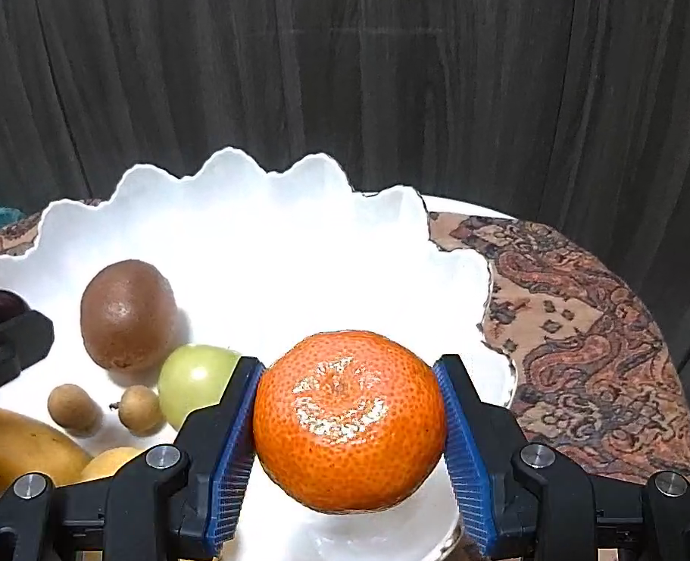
Out of the surface at x=321, y=399 and the surface at x=598, y=216, which is closer in?
a: the surface at x=598, y=216 b: the surface at x=321, y=399
Answer: b
Distance of the surface at x=522, y=502 from the lens?
a: 4.1 in b: 2.6 in
Answer: b
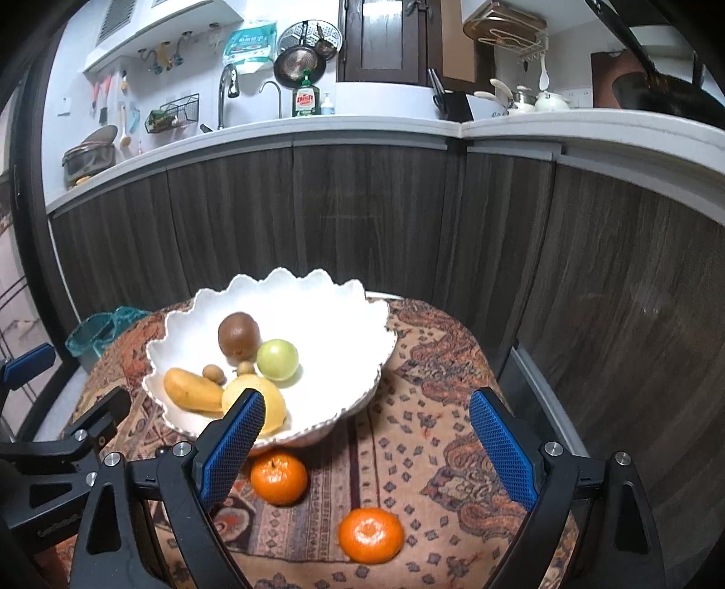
Out of the surface at x=461, y=279 and the surface at x=161, y=411, which is closer in?
a: the surface at x=161, y=411 b: the surface at x=461, y=279
Answer: a
Distance of the surface at x=272, y=205 from the lens?
a: 163.1 in b: 26.7 in c: 89.2 in d: 48.8 in
Answer: b
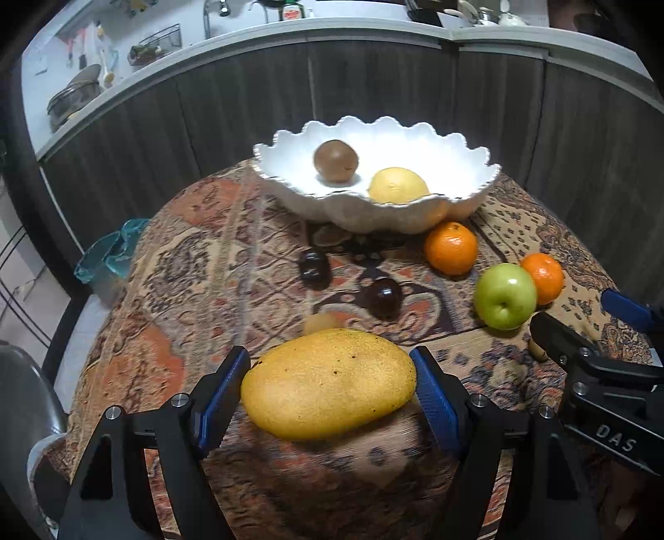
Out of the surface at x=254, y=223 and the surface at x=275, y=296, which is closer in?
a: the surface at x=275, y=296 b: the surface at x=254, y=223
Answer: a
Distance of the surface at x=223, y=373 from the lens?
a: 3.5 in b: 1.2 in c: 6.0 in d: 2.0 in
Answer: a
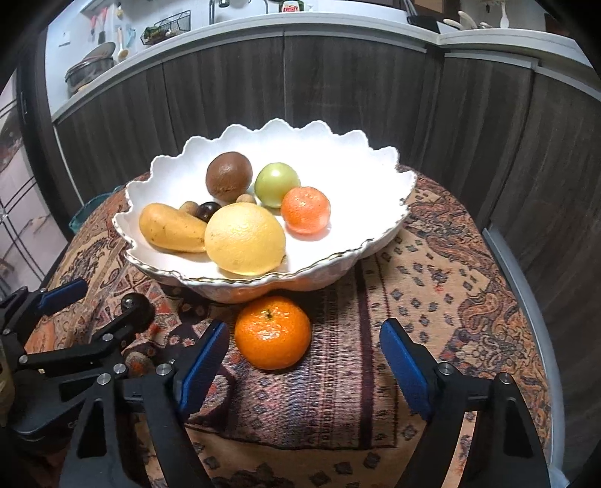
Out of the surface at x=467, y=371 and the surface at x=320, y=166, which is closer in?
a: the surface at x=320, y=166 b: the surface at x=467, y=371
Answer: b
Distance of the surface at x=462, y=270 from the lens?
a: 77.5 in b: 7.4 in c: 35.5 in d: 16.2 in
Answer: b
